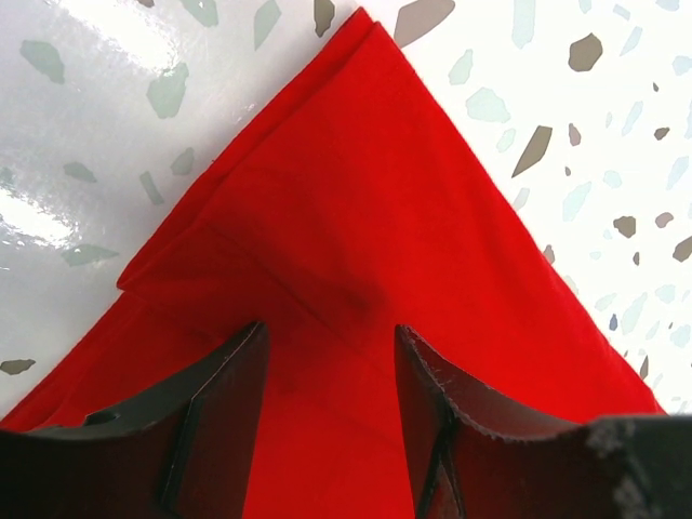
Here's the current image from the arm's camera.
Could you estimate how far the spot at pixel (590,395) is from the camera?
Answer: 9.4 inches.
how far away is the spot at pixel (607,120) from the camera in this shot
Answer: 7.5 inches.
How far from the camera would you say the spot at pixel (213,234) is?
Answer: 5.4 inches.
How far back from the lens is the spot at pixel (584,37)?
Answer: 6.8 inches.
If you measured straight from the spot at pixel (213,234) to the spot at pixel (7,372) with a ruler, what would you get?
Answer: 3.0 inches.
